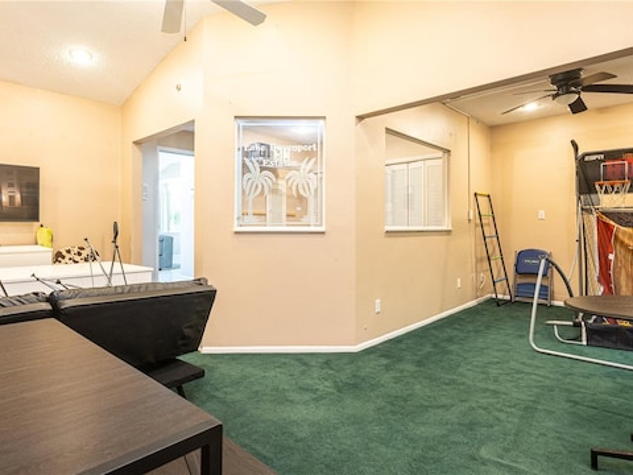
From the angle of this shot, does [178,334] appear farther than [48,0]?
No

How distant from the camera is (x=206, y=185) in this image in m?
3.28

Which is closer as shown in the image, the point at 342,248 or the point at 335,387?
the point at 335,387

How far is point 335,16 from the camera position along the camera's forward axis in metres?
3.31

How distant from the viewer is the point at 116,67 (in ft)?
13.4

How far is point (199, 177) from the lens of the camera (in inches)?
131

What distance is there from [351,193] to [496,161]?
3.70 meters

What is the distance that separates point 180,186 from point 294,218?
5.39m

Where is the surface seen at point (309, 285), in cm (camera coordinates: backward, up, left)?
(-338, -44, 7)

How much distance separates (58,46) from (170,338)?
3.41m

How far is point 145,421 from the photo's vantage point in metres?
0.64

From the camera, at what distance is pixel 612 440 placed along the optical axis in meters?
2.02

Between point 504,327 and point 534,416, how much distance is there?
2.11 m

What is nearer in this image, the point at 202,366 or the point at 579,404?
the point at 579,404

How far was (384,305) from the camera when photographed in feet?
12.3

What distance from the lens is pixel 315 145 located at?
344 centimetres

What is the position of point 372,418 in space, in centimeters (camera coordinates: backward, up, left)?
(-217, -107, -32)

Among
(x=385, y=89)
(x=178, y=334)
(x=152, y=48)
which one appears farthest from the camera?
(x=152, y=48)

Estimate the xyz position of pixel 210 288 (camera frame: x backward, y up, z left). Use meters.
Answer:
(-2.22, -0.31, 0.65)

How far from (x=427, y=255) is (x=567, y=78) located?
2152mm

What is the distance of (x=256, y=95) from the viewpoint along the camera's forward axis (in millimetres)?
3303

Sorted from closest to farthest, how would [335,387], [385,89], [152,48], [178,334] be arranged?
1. [178,334]
2. [335,387]
3. [385,89]
4. [152,48]

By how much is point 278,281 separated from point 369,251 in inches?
36.4
